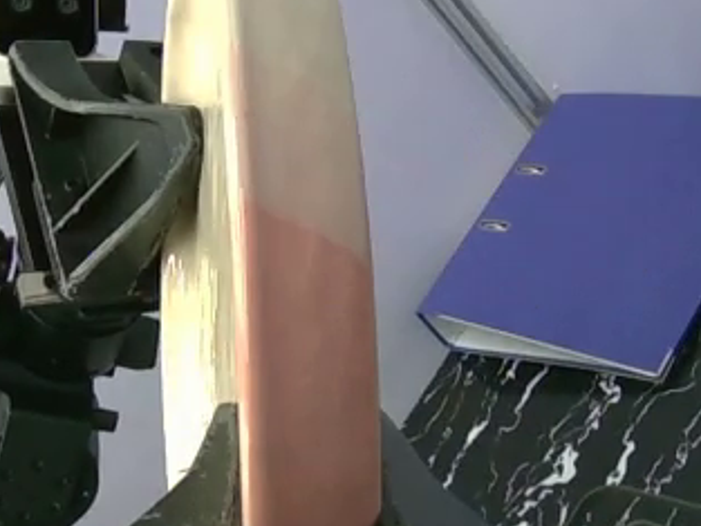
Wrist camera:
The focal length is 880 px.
- pixel (x=569, y=19) camera distance: 92 centimetres
- pixel (x=361, y=415) depth (from camera): 9 centimetres
- Euclidean distance pixel (x=361, y=415) to pixel (x=256, y=215): 2 centimetres
- pixel (x=117, y=504) depth (from camera): 80 centimetres
- which farther pixel (x=359, y=506) or pixel (x=545, y=32): Pixel (x=545, y=32)
